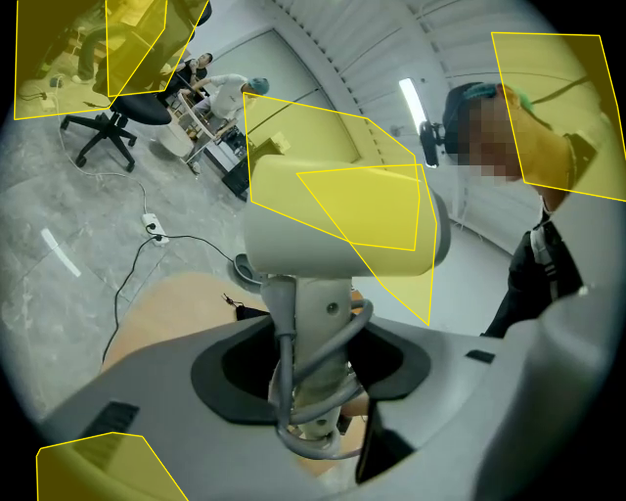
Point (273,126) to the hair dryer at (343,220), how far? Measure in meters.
about 3.28 metres
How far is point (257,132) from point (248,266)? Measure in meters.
about 2.59 metres
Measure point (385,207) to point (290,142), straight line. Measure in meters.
about 3.24 metres
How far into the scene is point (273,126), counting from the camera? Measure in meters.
about 2.32 metres
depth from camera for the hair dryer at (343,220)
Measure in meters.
about 0.06 metres
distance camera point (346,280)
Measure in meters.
about 0.08 metres
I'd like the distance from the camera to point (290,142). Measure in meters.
about 2.56 metres
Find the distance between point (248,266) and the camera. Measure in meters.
about 1.32 metres
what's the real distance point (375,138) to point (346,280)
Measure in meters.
about 3.76 metres
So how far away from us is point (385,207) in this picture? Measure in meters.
about 0.06 metres
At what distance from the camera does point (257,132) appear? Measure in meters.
about 2.31 metres
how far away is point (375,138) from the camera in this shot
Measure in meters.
about 2.66 metres
